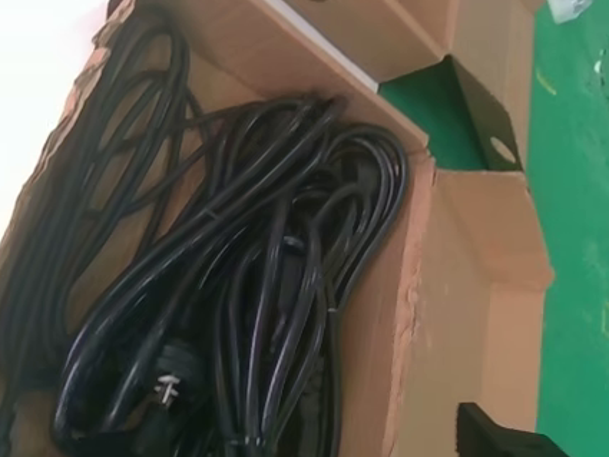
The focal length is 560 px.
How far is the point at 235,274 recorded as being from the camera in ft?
0.765

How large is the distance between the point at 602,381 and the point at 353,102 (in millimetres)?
465

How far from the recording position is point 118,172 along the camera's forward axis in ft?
0.783

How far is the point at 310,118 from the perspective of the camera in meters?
0.269

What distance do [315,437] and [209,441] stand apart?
0.079 metres

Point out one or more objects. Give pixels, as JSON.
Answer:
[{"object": "plug", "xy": [164, 397]}]

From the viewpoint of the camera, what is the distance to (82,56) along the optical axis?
24.2cm

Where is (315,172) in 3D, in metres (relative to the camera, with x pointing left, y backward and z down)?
(-0.006, -0.283, -0.028)

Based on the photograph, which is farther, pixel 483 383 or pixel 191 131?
pixel 483 383

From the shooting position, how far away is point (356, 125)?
0.307 metres

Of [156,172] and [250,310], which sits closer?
[250,310]

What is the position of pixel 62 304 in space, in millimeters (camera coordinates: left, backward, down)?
(91, -208, 29)

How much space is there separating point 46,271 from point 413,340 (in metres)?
0.186

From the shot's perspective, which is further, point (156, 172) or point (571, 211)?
point (571, 211)

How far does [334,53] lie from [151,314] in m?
0.225

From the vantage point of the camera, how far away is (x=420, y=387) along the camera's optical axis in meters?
0.381

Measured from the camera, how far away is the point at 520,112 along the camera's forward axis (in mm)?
539

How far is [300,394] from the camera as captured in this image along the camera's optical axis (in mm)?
284
